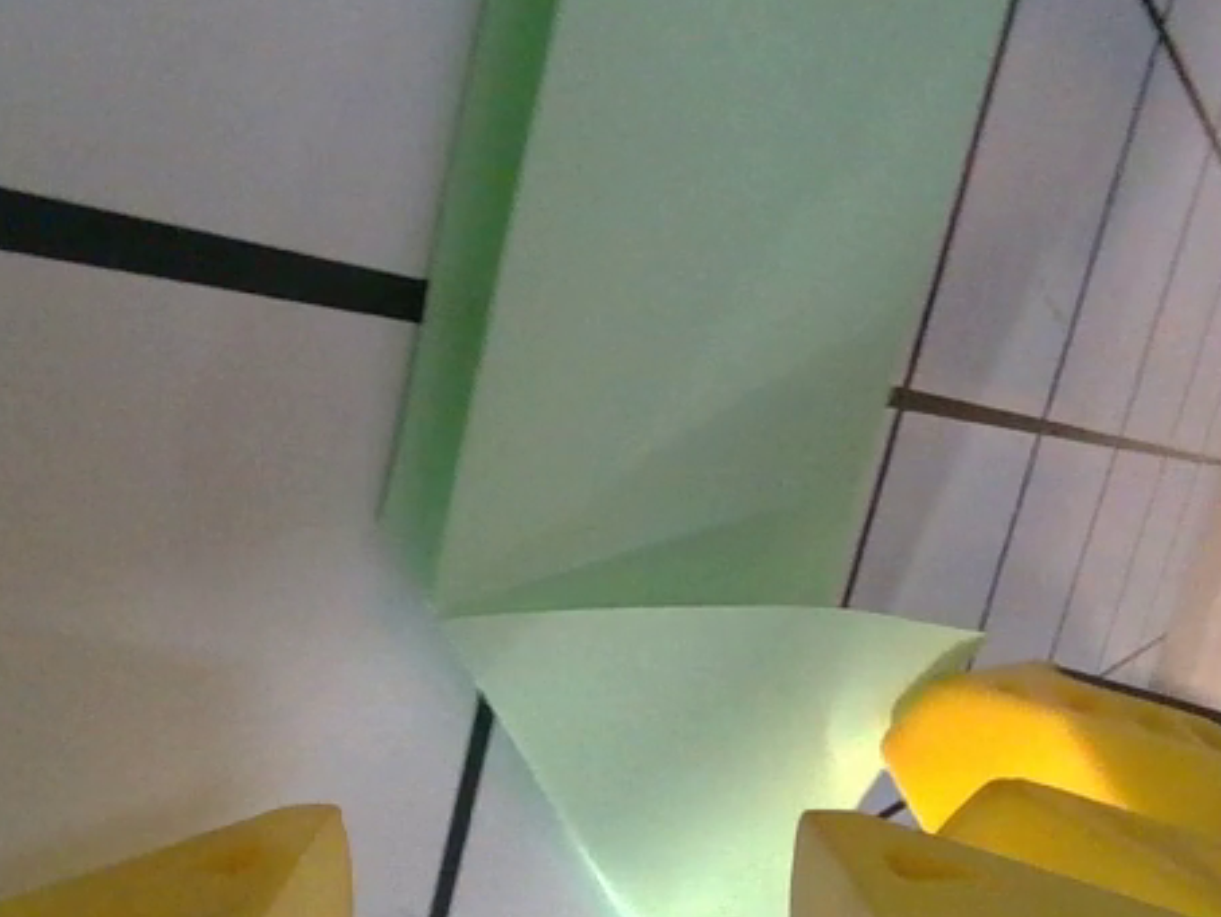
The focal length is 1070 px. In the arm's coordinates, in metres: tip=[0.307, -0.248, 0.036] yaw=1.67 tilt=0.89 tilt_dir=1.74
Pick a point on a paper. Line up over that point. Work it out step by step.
Paper: pixel (732, 60)
Where the gripper would land: (368, 742)
Offset right in the picture ~ 0.060 m
Offset up in the picture ~ 0.063 m
Picture right, in the arm's axes = (cos(yaw), sin(yaw)) = (cos(1.67), sin(1.67)) = (-0.099, 0.995)
Picture up, in the arm's axes = (-sin(yaw), cos(yaw)) = (-0.995, -0.099)
Move = offset right * picture right + offset up * picture up = 0.060 * (-0.099, 0.995) + 0.063 * (-0.995, -0.099) = (-0.069, 0.053) m
New position = tip + move = (0.307, -0.248) + (-0.069, 0.053) = (0.238, -0.195) m
Distance to move = sqrt((-0.069)**2 + 0.053**2) = 0.087 m
Already lined up (within 0.02 m)? 0.087 >= 0.02, so no
